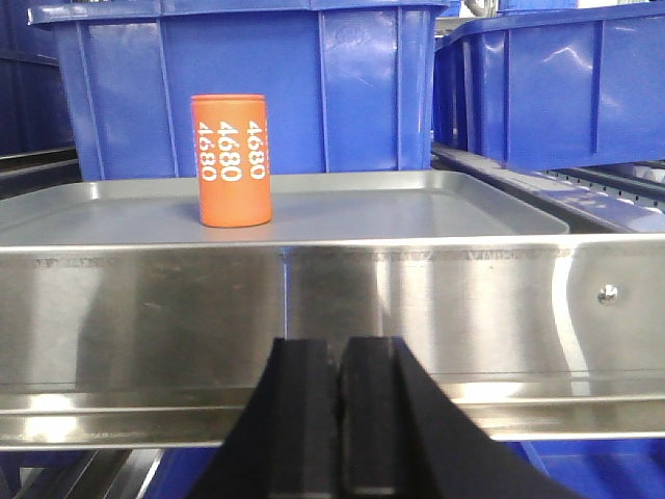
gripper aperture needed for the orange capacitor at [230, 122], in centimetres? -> Roughly 4.4 centimetres
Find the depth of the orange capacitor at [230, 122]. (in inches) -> Roughly 12.2 inches
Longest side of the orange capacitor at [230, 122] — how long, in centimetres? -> Roughly 8.0 centimetres
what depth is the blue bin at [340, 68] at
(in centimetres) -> Roughly 45.8 centimetres
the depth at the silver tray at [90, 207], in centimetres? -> Roughly 42.1 centimetres
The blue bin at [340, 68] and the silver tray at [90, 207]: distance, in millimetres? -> Roughly 242 millimetres
